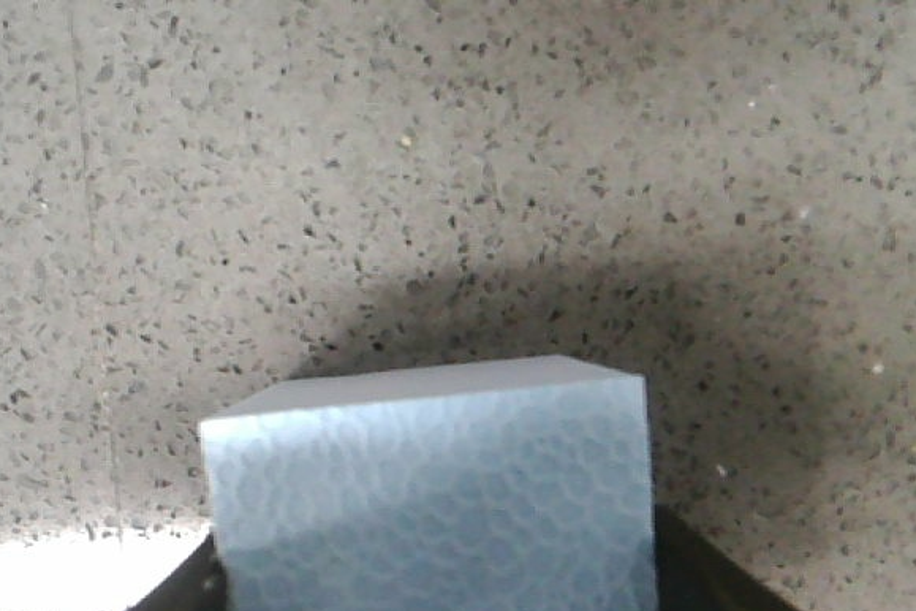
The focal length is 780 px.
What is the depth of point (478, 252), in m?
0.16
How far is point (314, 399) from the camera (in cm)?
11.3
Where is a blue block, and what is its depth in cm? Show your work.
Position in the image: (435, 531)
Edge pixels: (229, 577), (653, 555)
Size in the image = sqrt((653 - 229)^2 + (577 - 555)^2) = 425 px
Physical size ≈ 5.5 cm
Distance from the camera = focal length * physical size / size in the image = 780 * 5.5 / 425 = 10.1 cm
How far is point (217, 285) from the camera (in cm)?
16.3
